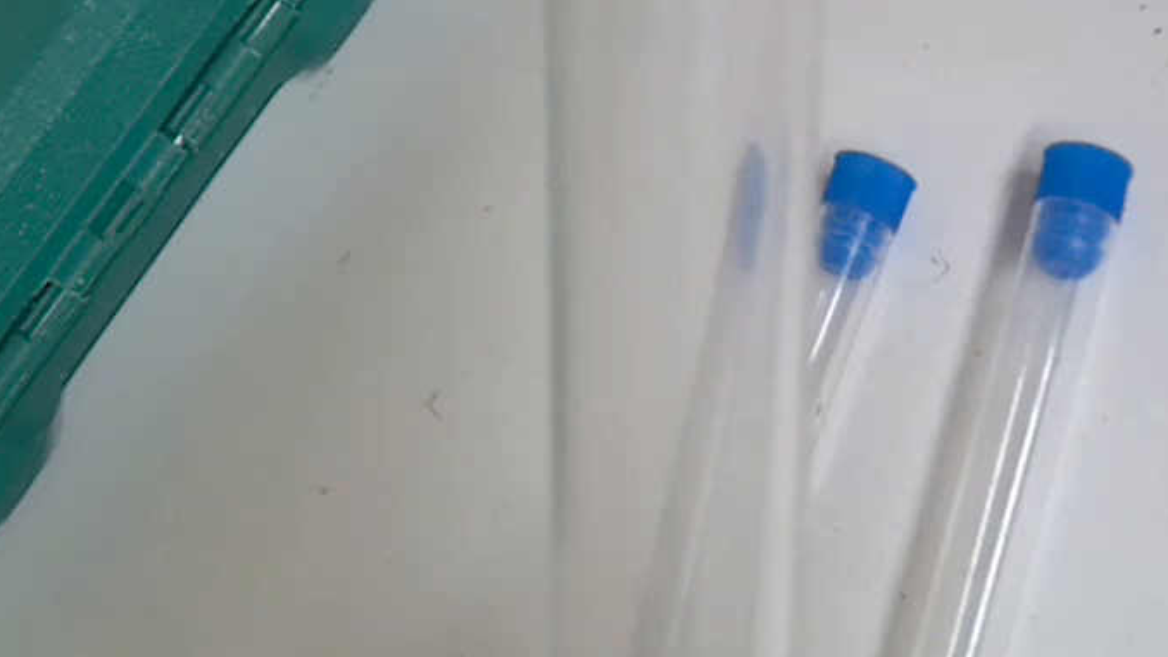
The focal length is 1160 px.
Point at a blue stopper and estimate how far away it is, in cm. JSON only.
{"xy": [872, 187], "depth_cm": 21.8}
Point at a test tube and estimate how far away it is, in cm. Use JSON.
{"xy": [941, 654], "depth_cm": 19.4}
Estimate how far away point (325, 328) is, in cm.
25.1
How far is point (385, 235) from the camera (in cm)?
25.6
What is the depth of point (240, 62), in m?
0.246
